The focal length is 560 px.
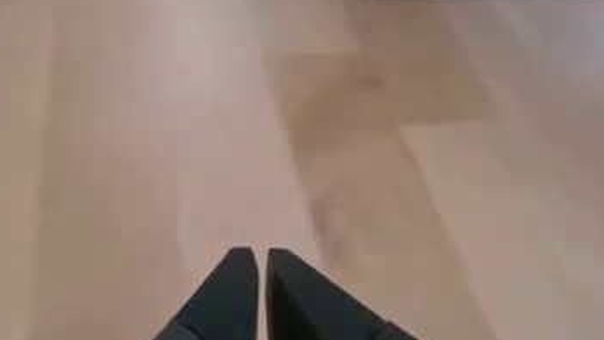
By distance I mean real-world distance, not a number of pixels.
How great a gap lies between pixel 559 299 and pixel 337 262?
88 millimetres

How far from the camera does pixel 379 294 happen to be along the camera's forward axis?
21.3cm

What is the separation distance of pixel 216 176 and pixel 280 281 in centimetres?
14.8

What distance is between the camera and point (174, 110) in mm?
254

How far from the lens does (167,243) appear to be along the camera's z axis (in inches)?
8.16

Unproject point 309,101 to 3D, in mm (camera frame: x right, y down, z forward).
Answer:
(3, -32, 274)

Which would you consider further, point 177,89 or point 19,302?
point 177,89

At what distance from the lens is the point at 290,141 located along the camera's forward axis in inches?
10.05

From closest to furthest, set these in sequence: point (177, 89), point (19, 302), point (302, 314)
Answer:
point (302, 314) → point (19, 302) → point (177, 89)

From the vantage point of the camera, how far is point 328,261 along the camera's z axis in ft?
0.711

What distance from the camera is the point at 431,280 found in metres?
0.227

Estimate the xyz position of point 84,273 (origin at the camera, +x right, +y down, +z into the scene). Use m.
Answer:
(-0.078, 0.037, 0.192)

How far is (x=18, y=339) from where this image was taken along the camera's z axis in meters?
0.171

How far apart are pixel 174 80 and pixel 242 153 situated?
54 mm

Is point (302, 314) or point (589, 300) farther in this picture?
point (589, 300)

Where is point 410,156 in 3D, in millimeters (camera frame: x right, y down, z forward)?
(47, -5, 264)

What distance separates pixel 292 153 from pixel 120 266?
92mm

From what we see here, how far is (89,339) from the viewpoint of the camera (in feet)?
0.578

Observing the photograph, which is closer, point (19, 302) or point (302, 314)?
point (302, 314)

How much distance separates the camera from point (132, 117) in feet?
0.805

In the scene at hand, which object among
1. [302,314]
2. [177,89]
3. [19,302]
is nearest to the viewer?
[302,314]

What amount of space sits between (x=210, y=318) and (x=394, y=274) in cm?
15.9

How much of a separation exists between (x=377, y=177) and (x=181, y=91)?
9.8cm
